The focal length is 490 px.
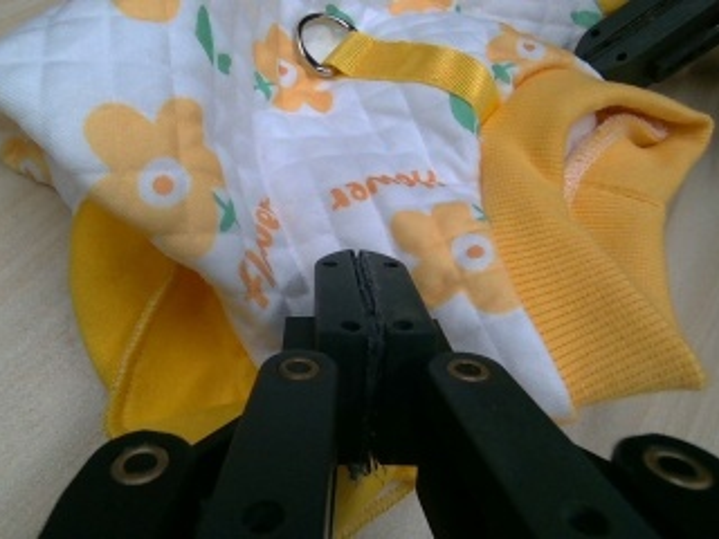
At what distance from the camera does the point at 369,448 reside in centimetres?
8.0

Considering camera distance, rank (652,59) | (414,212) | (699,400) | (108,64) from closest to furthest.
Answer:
(108,64)
(414,212)
(699,400)
(652,59)

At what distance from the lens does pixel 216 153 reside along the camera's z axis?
0.091 meters

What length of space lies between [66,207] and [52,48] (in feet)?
0.170

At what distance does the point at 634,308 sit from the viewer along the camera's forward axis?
0.096 meters

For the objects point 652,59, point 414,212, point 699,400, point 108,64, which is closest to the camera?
point 108,64

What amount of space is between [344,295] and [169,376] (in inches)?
1.48

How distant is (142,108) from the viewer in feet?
0.272

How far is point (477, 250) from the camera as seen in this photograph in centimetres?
9.8

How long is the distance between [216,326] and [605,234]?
0.091 metres

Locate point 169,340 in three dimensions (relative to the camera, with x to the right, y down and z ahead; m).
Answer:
(-0.037, 0.014, 0.092)

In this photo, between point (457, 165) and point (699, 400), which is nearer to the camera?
point (457, 165)

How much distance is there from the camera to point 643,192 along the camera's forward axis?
0.426 feet

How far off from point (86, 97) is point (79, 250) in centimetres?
2.9

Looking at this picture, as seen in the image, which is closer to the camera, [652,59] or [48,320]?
[48,320]

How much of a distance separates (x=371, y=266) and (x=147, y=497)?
0.056 meters

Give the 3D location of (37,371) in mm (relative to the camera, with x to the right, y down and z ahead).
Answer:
(-72, 23, 102)

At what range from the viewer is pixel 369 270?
0.092 metres

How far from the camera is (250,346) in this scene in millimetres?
94

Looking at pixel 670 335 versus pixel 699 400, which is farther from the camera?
pixel 699 400

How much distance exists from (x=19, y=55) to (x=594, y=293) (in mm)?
114

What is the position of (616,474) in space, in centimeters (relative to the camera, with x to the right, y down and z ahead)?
(2.9, 2.4, 5.8)

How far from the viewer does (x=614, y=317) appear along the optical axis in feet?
0.315
